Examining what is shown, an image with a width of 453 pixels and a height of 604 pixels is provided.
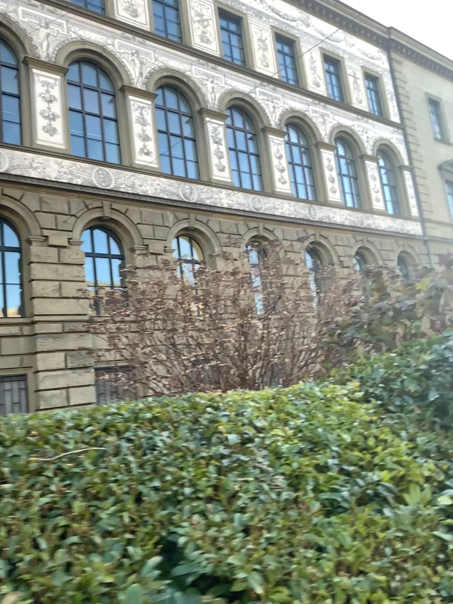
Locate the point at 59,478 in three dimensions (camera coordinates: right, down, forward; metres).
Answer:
(-0.46, 0.50, 1.37)

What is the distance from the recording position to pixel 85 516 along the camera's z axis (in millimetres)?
1232

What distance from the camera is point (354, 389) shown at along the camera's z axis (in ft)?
8.17

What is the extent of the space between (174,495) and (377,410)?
3.99ft

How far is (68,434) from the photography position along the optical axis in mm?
1623

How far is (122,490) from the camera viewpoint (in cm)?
137

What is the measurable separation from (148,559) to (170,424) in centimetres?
70

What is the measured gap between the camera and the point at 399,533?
1424 mm

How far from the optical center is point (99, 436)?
1.65 metres

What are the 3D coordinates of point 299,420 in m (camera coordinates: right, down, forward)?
(0.30, 0.50, 2.01)

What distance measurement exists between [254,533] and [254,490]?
0.67 feet

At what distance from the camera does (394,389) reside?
2.44 meters

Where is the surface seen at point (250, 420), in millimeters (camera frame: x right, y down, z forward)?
(96, 485, 1947)

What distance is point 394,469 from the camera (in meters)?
1.77

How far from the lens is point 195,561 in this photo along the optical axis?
1.16m

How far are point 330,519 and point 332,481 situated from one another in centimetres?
22
